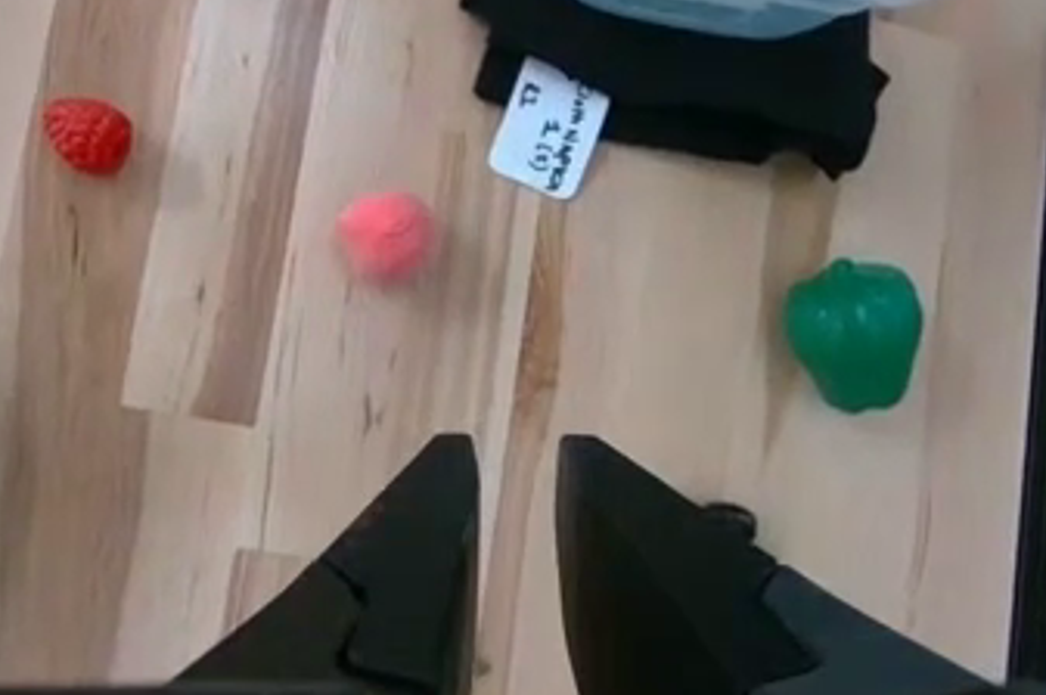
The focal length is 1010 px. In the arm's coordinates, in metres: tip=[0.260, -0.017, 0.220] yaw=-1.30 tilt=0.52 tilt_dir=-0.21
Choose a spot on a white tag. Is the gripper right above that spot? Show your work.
White tag: at (547, 134)
Where the gripper would land: (291, 446)
Error right in the image ≈ 0.091 m
Error up in the image ≈ 0.112 m
Image right, in the arm's axes = (cos(yaw), sin(yaw)) = (cos(-1.30), sin(-1.30)) = (0.267, -0.964)
Image up, in the arm's axes = (-sin(yaw), cos(yaw)) = (0.964, 0.267)
Move = error right × image right + error up × image up = 0.091 × (0.267, -0.964) + 0.112 × (0.964, 0.267) = (0.132, -0.058) m
New position = tip + move = (0.260, -0.017) + (0.132, -0.058) = (0.392, -0.075) m
Distance to move = √(0.132² + (-0.058)²) = 0.144 m
Lined up (within 0.02 m)? 0.144 ≥ 0.02, so no
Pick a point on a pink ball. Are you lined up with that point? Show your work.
Pink ball: at (389, 221)
Where the gripper would land: (291, 446)
Error right in the image ≈ 0.029 m
Error up in the image ≈ 0.073 m
Image right, in the arm's axes = (cos(yaw), sin(yaw)) = (cos(-1.30), sin(-1.30)) = (0.267, -0.964)
Image up, in the arm's axes = (-sin(yaw), cos(yaw)) = (0.964, 0.267)
Move = error right × image right + error up × image up = 0.029 × (0.267, -0.964) + 0.073 × (0.964, 0.267) = (0.078, -0.008) m
New position = tip + move = (0.260, -0.017) + (0.078, -0.008) = (0.338, -0.025) m
Distance to move = √(0.078² + (-0.008)²) = 0.078 m
Lined up (within 0.02 m)? 0.078 ≥ 0.02, so no
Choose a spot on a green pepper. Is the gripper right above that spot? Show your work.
Green pepper: at (852, 305)
Where the gripper would land: (291, 446)
Error right in the image ≈ 0.194 m
Error up in the image ≈ 0.048 m
Image right, in the arm's axes = (cos(yaw), sin(yaw)) = (cos(-1.30), sin(-1.30)) = (0.267, -0.964)
Image up, in the arm's axes = (-sin(yaw), cos(yaw)) = (0.964, 0.267)
Move = error right × image right + error up × image up = 0.194 × (0.267, -0.964) + 0.048 × (0.964, 0.267) = (0.098, -0.174) m
New position = tip + move = (0.260, -0.017) + (0.098, -0.174) = (0.358, -0.191) m
Distance to move = √(0.098² + (-0.174)²) = 0.200 m
Lined up (within 0.02 m)? 0.200 ≥ 0.02, so no
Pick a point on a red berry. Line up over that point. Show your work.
Red berry: at (85, 122)
Where the gripper would land: (291, 446)
Error right in the image ≈ -0.067 m
Error up in the image ≈ 0.099 m
Image right, in the arm's axes = (cos(yaw), sin(yaw)) = (cos(-1.30), sin(-1.30)) = (0.267, -0.964)
Image up, in the arm's axes = (-sin(yaw), cos(yaw)) = (0.964, 0.267)
Move = error right × image right + error up × image up = -0.067 × (0.267, -0.964) + 0.099 × (0.964, 0.267) = (0.078, 0.091) m
New position = tip + move = (0.260, -0.017) + (0.078, 0.091) = (0.338, 0.074) m
Distance to move = √(0.078² + 0.091²) = 0.120 m
Already lined up (within 0.02 m)? 0.120 ≥ 0.02, so no
